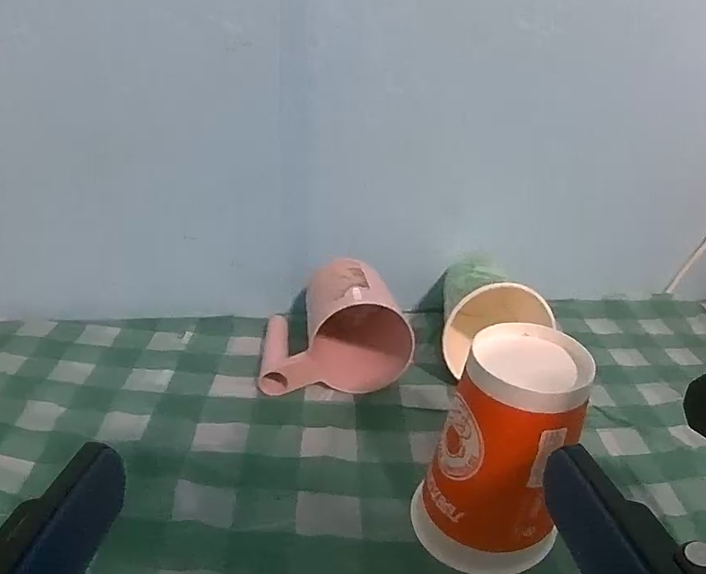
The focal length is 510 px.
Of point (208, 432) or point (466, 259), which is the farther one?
point (466, 259)

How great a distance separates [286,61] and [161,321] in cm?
25.5

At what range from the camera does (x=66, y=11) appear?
32.8 cm

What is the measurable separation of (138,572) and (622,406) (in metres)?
0.35

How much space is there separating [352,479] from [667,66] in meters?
0.49

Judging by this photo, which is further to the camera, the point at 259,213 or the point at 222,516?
the point at 259,213

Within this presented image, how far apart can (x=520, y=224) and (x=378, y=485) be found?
0.967ft

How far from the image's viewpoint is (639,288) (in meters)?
0.52

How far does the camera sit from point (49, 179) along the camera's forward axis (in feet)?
1.26

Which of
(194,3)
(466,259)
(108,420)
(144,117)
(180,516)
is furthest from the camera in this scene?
(466,259)

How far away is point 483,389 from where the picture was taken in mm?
202

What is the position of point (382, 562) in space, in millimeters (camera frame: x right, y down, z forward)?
(16, 138, 227)

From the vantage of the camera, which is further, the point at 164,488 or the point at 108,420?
the point at 108,420

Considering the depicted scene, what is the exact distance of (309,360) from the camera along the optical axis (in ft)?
1.14

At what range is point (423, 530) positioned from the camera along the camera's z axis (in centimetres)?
24.1

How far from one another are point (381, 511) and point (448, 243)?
27.0cm

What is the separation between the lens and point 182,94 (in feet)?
1.24

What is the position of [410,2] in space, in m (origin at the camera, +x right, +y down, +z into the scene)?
(0.050, -0.235, 0.370)

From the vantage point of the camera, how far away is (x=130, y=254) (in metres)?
0.42

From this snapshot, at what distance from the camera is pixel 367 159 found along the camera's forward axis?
1.383ft

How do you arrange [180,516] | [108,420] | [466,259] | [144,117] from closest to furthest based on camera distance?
[180,516], [108,420], [144,117], [466,259]

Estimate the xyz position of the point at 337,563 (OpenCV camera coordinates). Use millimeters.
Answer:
(-6, 138, 225)

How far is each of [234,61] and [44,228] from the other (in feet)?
0.75
